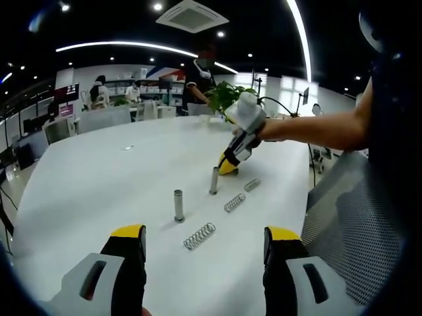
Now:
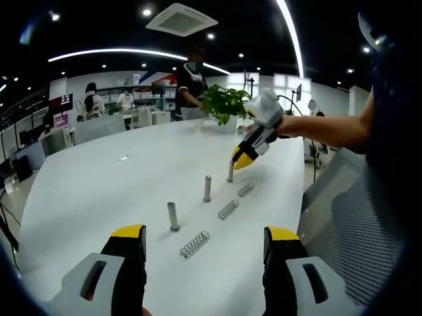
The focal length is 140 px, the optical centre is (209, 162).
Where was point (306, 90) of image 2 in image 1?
[313, 94]
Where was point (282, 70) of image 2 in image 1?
[290, 73]
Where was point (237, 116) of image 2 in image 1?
hidden
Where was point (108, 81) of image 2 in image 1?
[115, 73]
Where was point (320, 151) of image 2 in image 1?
[324, 155]
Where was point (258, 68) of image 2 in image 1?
[266, 69]
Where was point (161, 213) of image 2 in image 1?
[165, 204]
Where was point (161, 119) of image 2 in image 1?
[167, 114]
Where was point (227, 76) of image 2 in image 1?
[235, 75]
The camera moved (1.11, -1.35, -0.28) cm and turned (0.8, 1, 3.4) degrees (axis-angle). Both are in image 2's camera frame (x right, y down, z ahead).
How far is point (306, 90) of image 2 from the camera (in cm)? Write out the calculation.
In image 1: (313, 94)
Lens distortion: too large to triangulate
Depth by eye ≈ 343.8 cm
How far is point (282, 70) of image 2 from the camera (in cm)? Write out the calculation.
In image 1: (290, 73)
Lens distortion: too large to triangulate
Depth by eye ≈ 356.7 cm
